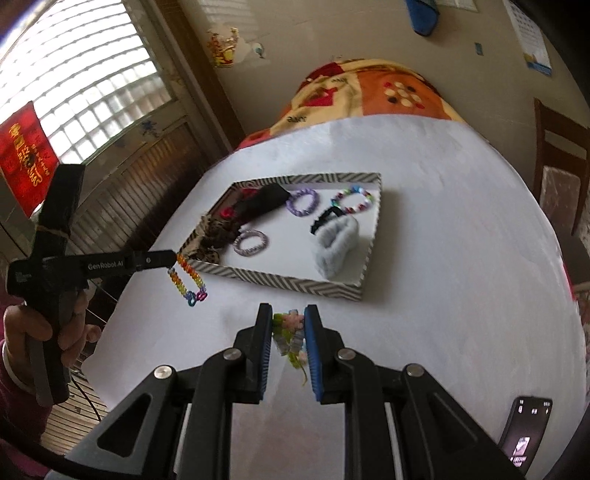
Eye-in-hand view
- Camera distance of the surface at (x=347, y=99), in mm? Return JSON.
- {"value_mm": 488}
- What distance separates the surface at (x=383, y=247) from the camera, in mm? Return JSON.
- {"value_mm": 293}
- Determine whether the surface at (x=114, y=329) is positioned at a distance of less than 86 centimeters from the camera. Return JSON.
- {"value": true}
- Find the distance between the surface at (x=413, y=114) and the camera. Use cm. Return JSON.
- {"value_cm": 39.9}
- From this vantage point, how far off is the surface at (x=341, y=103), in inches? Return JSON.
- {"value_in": 19.2}
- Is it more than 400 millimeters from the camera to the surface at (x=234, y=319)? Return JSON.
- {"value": false}
